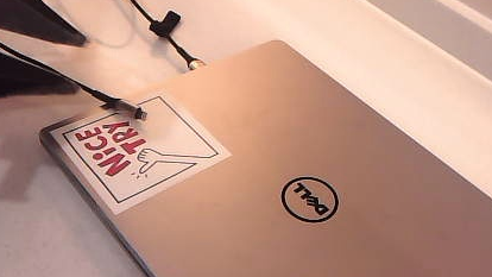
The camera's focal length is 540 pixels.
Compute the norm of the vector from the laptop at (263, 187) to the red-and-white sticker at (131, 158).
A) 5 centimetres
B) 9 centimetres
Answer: B) 9 centimetres
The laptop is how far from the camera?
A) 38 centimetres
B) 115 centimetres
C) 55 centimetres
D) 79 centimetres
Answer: A) 38 centimetres
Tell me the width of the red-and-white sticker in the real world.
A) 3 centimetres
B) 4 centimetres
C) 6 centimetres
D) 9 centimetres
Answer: D) 9 centimetres
